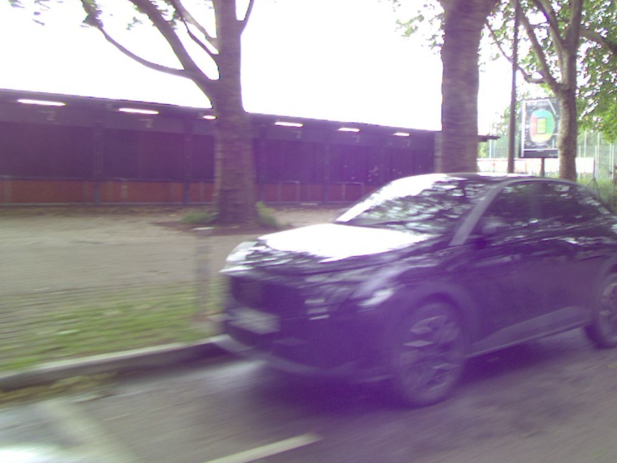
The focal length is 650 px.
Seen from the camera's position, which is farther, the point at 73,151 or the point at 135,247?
the point at 73,151

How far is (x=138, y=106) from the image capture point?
21.1m

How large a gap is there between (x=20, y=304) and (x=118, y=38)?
8466mm

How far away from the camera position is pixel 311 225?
567 centimetres

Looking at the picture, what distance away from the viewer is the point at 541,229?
18.1ft

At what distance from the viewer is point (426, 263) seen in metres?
4.55

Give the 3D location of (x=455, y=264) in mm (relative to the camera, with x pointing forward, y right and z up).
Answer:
(4725, 1088, -238)

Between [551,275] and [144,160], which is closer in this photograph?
[551,275]

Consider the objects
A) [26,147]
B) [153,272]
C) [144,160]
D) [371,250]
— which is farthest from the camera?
[144,160]

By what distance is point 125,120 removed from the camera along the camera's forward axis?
2085 centimetres

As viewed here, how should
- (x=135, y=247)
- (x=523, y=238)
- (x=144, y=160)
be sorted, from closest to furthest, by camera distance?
(x=523, y=238) → (x=135, y=247) → (x=144, y=160)

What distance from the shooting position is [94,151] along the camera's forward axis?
802 inches

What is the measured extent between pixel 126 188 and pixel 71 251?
12.3 meters

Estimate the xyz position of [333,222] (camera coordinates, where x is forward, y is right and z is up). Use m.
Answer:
(6.03, 0.24, 0.09)

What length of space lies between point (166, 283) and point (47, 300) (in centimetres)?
144

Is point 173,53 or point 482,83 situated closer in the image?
point 482,83

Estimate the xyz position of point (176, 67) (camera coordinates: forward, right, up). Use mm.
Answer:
(14364, -2905, 3511)

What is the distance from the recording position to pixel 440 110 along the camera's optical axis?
9.46 metres

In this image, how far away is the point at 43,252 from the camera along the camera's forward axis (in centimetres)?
1043

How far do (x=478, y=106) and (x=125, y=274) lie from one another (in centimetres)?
546

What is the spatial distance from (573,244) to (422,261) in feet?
6.07

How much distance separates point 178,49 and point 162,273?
26.3ft

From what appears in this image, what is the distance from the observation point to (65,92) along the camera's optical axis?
18.8m
